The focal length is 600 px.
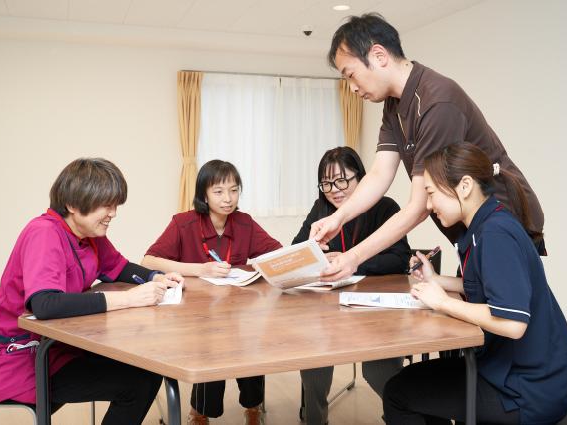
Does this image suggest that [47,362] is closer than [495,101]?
Yes

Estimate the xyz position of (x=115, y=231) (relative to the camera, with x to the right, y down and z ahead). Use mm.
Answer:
(-1710, 198, 6159)

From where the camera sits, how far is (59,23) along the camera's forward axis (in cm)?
557

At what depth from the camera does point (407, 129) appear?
7.01ft

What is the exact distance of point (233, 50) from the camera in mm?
6415

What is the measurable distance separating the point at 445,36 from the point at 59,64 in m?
3.73

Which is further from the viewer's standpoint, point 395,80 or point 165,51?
point 165,51

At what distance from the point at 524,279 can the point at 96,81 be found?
5372 mm

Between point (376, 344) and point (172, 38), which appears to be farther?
point (172, 38)

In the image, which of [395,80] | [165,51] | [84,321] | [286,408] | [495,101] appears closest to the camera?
[84,321]

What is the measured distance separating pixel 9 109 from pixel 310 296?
477 centimetres

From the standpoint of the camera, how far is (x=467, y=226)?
175cm

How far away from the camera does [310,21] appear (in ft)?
18.8

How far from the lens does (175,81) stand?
249 inches

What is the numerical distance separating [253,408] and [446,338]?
60.5 inches

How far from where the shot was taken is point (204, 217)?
2.93 meters

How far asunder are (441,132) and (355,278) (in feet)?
2.55

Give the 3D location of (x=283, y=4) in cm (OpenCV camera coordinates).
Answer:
(0, -178, 516)

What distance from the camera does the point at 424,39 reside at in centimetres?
601

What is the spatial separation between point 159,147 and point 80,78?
1.01 meters

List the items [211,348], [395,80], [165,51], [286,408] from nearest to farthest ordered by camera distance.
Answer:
[211,348]
[395,80]
[286,408]
[165,51]

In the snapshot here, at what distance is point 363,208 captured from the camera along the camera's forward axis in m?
2.43

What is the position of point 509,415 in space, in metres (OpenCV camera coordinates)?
(0.58, 0.52, 1.55)
